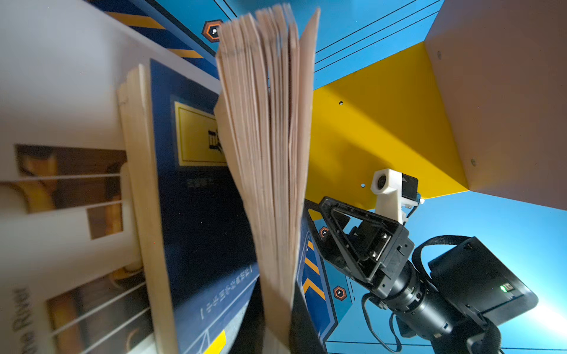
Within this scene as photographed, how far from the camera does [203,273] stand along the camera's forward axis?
4.04 inches

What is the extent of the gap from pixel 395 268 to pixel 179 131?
0.23 metres

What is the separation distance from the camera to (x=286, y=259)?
7.1 centimetres

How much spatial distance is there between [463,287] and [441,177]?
0.420ft

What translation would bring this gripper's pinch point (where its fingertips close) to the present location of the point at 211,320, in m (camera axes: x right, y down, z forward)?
(-0.032, 0.020, 0.008)

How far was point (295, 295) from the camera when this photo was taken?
0.254 feet

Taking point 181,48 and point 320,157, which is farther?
point 181,48

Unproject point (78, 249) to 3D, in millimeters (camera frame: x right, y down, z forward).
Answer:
(-77, 28, 77)

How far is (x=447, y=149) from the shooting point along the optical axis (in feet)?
0.88

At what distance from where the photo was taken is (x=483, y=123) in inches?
7.95

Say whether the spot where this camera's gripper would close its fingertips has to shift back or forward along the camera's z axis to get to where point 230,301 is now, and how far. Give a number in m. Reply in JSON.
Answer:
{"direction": "forward", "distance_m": 0.021}

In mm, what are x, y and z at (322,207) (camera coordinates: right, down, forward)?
(49, 33, 208)

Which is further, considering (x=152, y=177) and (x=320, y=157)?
(x=320, y=157)

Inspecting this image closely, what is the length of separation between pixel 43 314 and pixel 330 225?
0.19 metres

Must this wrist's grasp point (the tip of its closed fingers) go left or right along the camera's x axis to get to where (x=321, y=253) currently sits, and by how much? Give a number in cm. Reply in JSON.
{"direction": "right", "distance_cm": 6.5}

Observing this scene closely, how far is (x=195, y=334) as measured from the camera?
0.304 feet

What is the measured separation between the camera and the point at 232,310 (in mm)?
115

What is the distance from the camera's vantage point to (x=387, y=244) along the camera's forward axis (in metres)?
0.20

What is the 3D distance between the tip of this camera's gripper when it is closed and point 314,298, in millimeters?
751

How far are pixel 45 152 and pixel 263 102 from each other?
0.277ft

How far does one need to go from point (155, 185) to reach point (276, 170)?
0.188ft

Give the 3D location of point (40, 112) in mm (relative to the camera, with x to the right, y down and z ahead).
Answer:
(-90, -22, 76)

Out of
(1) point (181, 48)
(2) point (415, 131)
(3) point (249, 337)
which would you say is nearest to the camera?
(3) point (249, 337)

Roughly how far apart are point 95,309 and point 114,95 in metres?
0.09

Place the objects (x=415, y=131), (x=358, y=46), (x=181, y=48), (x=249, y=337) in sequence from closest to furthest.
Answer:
1. (x=249, y=337)
2. (x=415, y=131)
3. (x=181, y=48)
4. (x=358, y=46)

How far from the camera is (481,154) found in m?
0.22
